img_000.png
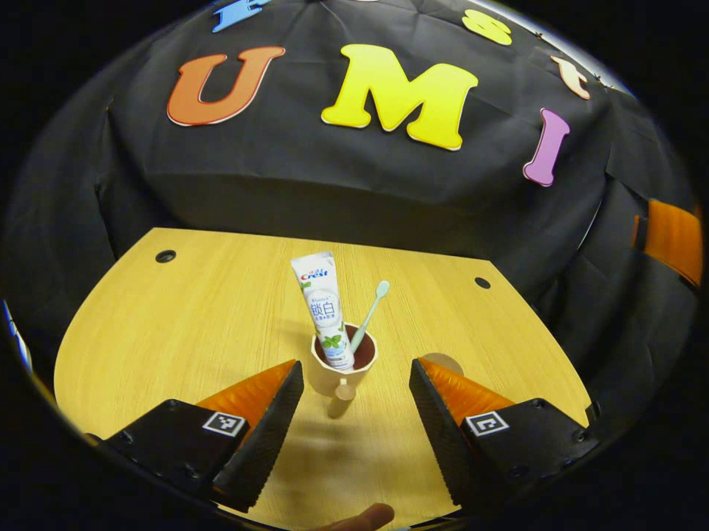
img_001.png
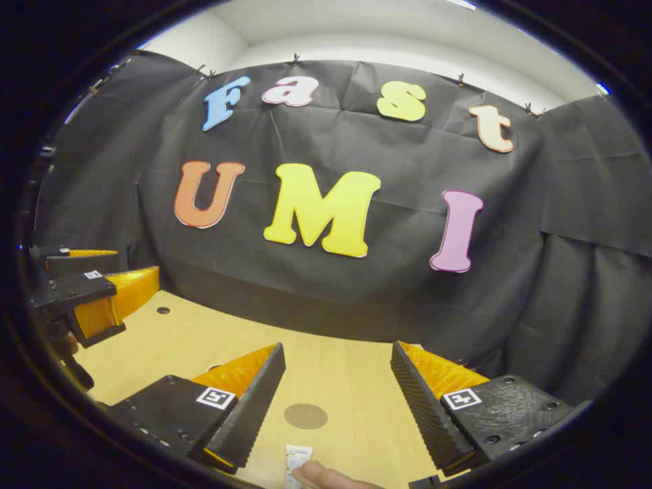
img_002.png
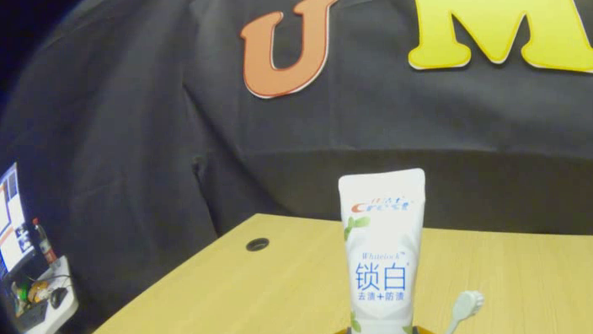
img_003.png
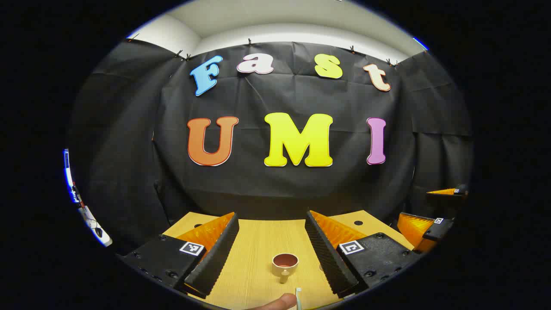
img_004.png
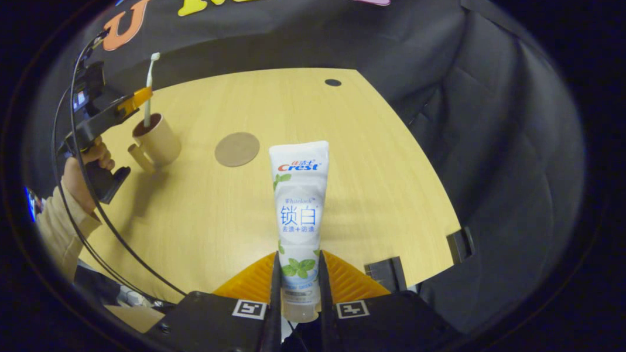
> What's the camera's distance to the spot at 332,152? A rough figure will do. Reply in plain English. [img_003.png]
In camera coordinates, the spot at 332,152 has a depth of 620 millimetres.
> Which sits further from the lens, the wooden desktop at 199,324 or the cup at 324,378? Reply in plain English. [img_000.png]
Between the wooden desktop at 199,324 and the cup at 324,378, the one that lies farther from the camera is the wooden desktop.
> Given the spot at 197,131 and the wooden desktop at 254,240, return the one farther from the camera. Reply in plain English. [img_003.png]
Of the spot at 197,131 and the wooden desktop at 254,240, the more remote from the camera is the spot at 197,131.
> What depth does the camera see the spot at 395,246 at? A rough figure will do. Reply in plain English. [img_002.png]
The camera sees the spot at 395,246 at a depth of 102 millimetres.
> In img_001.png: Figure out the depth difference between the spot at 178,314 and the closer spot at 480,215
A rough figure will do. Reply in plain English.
Along the depth axis, the spot at 178,314 lies beyond the spot at 480,215 by 113 millimetres.
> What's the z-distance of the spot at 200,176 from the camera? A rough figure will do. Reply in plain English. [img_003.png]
The photo places the spot at 200,176 at a depth of 613 millimetres.
